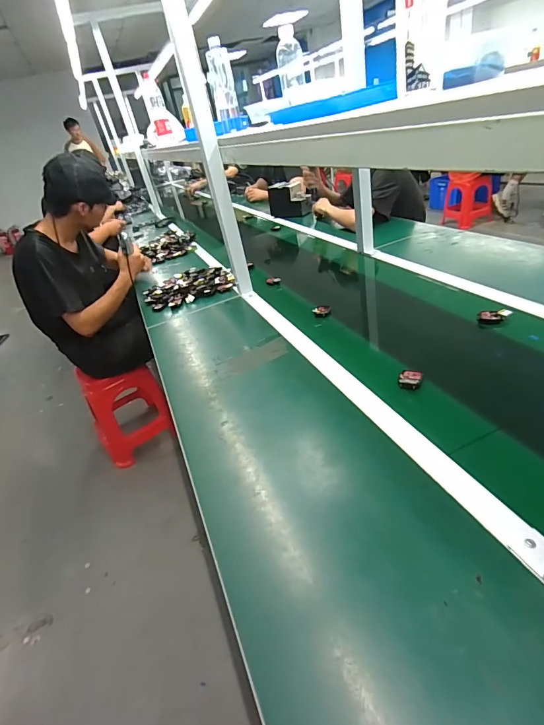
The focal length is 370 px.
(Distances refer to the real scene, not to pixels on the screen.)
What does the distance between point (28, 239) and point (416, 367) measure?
4.468 feet

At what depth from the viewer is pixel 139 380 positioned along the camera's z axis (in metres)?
1.772

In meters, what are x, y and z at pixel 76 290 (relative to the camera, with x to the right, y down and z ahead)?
(-0.658, -0.243, 1.250)

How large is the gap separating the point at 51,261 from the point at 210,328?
1.803ft

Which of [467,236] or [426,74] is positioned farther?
[467,236]

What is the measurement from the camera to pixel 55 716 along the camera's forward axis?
962 mm

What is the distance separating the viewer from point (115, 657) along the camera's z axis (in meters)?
1.062

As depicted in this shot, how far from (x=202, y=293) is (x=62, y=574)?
105.5 centimetres

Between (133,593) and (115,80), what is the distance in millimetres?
2640

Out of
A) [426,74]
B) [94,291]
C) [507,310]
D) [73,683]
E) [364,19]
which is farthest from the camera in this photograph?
[94,291]

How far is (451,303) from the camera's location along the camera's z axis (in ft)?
2.914

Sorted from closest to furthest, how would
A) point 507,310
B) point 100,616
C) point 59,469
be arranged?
point 507,310
point 100,616
point 59,469

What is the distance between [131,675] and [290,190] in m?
1.897

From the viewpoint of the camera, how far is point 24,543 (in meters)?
1.354

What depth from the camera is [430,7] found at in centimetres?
47.4

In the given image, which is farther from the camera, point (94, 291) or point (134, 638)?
point (94, 291)

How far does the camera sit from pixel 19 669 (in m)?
1.054

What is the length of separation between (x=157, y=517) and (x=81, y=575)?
28.8cm

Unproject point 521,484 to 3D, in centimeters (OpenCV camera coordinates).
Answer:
(33.3, 16.3, 49.6)

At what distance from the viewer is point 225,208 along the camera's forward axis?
39.76 inches

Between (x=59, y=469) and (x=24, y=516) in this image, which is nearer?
(x=24, y=516)

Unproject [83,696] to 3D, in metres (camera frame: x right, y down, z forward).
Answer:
(-0.506, 0.897, 0.998)

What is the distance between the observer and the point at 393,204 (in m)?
1.511
